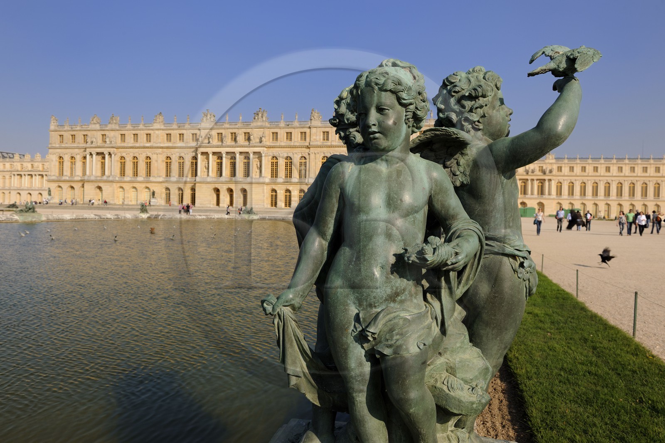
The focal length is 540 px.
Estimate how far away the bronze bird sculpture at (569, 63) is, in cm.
220.0
